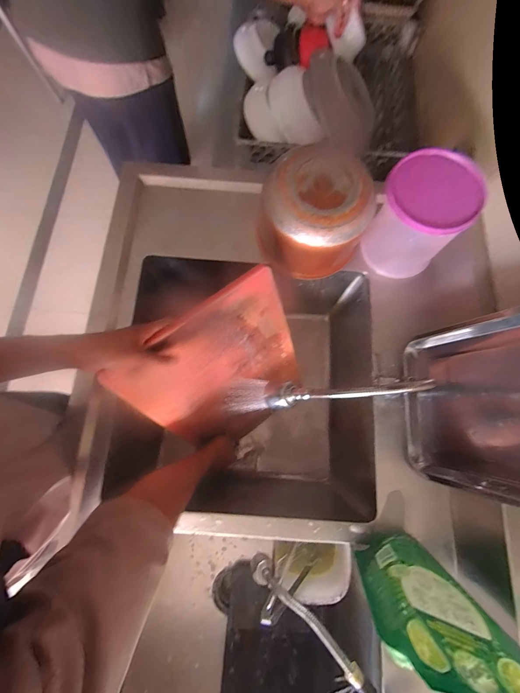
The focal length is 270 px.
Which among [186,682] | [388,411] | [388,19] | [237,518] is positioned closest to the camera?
[237,518]

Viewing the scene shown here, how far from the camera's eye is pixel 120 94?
0.772 meters

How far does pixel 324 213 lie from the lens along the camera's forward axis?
0.471m

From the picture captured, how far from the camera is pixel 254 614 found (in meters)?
0.669

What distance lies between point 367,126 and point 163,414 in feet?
3.182

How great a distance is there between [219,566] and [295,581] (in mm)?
223

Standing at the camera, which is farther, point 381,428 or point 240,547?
point 240,547

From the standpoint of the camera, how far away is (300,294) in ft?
2.425

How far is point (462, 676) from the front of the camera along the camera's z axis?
276 millimetres

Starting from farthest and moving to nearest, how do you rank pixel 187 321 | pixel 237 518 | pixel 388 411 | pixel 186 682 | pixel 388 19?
pixel 388 19 → pixel 186 682 → pixel 388 411 → pixel 237 518 → pixel 187 321

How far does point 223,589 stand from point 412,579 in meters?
0.554

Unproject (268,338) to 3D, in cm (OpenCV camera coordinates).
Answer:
(1.9, -1.7, 56.2)

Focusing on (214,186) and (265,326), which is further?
(214,186)

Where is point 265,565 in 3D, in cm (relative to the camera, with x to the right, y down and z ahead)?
(1.2, 47.8, 59.0)

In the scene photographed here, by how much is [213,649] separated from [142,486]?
56.7cm

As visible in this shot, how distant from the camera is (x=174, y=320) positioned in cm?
43.0

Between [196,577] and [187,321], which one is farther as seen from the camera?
[196,577]

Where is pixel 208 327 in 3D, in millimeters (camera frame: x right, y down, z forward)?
(-88, -33, 460)

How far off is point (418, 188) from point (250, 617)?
3.291ft

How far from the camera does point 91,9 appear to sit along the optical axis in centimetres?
68.5

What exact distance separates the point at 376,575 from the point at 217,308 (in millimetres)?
466

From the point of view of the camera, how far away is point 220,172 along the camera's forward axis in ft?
2.112

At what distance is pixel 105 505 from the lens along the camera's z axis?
36.4cm
